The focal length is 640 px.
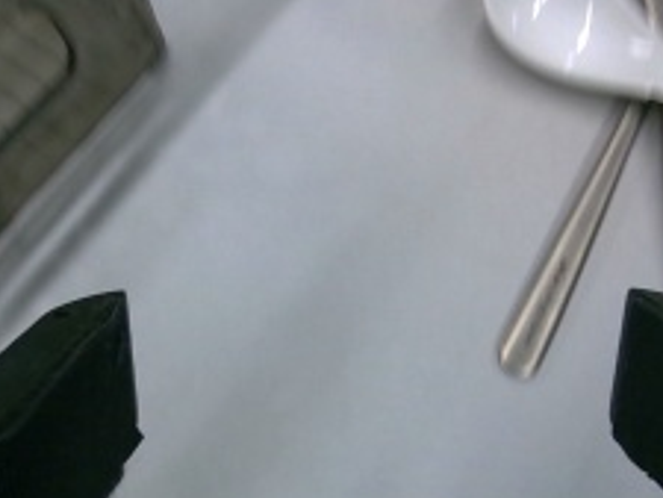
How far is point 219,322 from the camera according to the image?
0.20 m

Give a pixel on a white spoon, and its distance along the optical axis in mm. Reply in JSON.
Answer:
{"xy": [643, 45], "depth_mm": 210}

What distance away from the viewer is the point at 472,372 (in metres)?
0.19

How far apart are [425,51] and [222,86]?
2.85 inches

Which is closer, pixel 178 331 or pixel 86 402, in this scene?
pixel 86 402

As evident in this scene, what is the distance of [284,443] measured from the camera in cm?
18.9

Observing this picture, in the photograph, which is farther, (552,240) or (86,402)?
(552,240)

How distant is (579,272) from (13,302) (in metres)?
0.18

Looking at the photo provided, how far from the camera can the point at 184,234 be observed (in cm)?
21.0

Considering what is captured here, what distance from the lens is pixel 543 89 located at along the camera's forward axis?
22.3cm

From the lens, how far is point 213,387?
194 millimetres

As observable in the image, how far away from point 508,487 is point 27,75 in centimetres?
18.0

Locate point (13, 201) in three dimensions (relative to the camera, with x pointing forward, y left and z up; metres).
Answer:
(0.202, 0.101, 0.015)

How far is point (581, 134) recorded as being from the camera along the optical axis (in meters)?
0.22

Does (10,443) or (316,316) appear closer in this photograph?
(10,443)

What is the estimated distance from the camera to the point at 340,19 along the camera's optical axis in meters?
0.23

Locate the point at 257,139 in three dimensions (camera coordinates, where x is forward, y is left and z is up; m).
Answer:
(0.219, 0.025, 0.037)

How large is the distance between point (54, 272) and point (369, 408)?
0.362 feet
